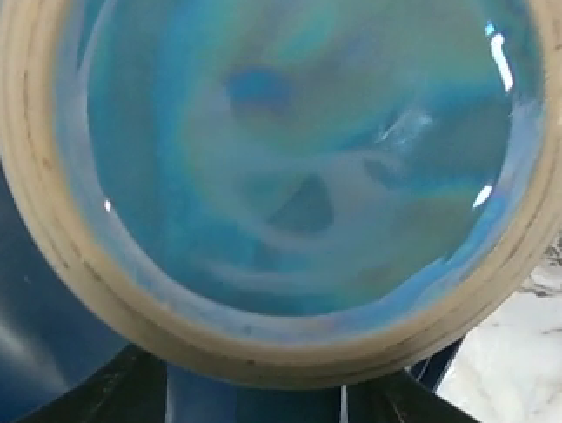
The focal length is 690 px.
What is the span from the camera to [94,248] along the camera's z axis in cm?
9.3

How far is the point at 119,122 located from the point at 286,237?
1.07 inches

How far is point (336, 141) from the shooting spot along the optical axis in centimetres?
9.1

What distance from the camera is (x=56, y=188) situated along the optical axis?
9.1 centimetres

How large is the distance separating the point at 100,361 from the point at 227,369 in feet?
0.438

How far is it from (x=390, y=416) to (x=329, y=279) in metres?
0.021

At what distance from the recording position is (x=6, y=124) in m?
0.091

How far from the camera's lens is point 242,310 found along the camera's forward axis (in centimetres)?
9.6

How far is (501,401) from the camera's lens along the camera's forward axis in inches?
8.82

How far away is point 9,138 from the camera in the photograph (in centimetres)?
9.1

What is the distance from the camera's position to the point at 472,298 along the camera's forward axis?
9.5 cm

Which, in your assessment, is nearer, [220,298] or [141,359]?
[220,298]

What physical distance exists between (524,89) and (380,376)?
0.049 meters

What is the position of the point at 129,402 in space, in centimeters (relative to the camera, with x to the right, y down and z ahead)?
(-2.5, 3.2, 11.1)

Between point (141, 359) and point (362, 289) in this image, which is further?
point (141, 359)

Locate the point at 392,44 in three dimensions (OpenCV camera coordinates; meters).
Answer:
(0.014, -0.021, 0.090)

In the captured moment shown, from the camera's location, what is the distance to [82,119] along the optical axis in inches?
3.64

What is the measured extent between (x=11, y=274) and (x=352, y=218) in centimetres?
15.2

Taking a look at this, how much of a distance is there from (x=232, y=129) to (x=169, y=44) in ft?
0.045

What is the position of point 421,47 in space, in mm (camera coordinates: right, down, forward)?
(18, -21, 90)

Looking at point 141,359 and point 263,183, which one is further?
point 141,359
